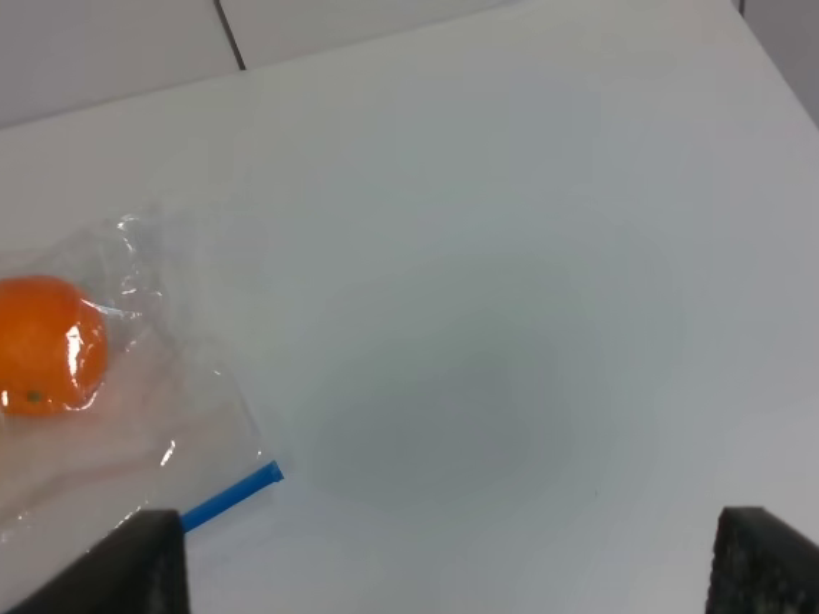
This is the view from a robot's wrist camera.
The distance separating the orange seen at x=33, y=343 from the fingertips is 40.7 cm.
